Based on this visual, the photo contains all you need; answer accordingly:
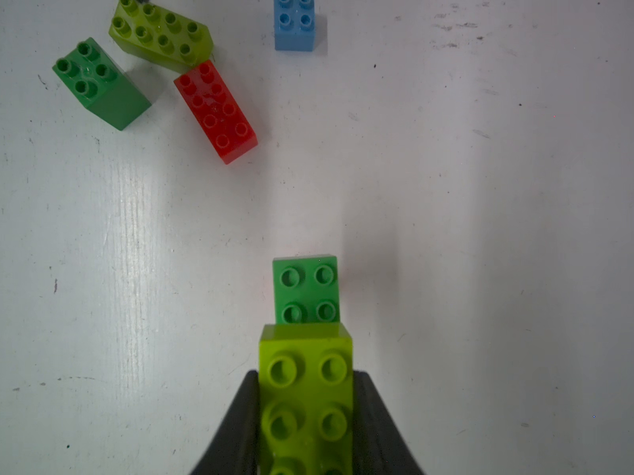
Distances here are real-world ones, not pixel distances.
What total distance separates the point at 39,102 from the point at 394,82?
28.7cm

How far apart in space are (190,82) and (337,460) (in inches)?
8.86

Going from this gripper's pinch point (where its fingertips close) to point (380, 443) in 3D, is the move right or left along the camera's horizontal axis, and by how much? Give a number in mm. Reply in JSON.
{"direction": "right", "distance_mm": 18}

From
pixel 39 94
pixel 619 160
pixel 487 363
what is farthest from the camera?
pixel 619 160

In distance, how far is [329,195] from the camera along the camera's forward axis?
0.23 meters

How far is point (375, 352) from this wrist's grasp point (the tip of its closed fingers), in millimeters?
156

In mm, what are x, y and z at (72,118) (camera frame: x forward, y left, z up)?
(200, 191, 87)

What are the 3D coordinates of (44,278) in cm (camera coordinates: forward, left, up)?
(19.7, 21.0, -2.9)

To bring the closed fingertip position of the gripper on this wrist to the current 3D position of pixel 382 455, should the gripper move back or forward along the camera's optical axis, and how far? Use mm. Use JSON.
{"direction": "back", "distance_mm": 32}

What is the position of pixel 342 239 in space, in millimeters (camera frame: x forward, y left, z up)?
(231, -22, -1)

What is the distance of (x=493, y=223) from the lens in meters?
0.25

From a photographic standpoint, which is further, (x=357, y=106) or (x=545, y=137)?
(x=545, y=137)

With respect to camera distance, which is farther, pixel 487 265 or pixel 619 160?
pixel 619 160

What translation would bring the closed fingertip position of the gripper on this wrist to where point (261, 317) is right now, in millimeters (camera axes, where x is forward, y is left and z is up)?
(126, 43, -12)

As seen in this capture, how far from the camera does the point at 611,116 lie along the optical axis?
26.9 centimetres

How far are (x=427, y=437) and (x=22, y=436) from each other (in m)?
0.33

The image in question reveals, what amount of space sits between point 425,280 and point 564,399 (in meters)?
0.18

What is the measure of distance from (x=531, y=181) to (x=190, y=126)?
30.9 centimetres

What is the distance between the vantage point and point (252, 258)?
0.22 metres

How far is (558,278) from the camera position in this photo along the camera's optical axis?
0.856 feet

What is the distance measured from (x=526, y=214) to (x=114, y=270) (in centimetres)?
36.1

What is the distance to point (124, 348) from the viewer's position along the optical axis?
20.6cm

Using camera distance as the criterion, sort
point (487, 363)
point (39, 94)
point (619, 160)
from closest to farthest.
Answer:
point (39, 94) < point (487, 363) < point (619, 160)

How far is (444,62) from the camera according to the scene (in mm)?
244

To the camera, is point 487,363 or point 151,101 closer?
point 151,101

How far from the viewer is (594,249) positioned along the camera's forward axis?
26.7 cm

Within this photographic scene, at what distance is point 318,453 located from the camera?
0.08m
